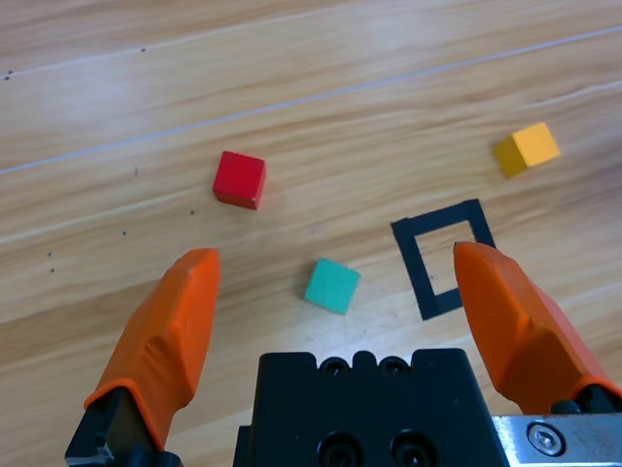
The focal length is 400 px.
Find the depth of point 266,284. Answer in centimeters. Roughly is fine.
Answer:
39cm
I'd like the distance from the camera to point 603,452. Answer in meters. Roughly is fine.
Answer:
0.07m
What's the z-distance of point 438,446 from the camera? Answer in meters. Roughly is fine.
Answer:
0.06m
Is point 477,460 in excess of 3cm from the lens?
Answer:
yes
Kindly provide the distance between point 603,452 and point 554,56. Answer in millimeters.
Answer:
531mm
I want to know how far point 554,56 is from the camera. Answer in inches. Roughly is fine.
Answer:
18in
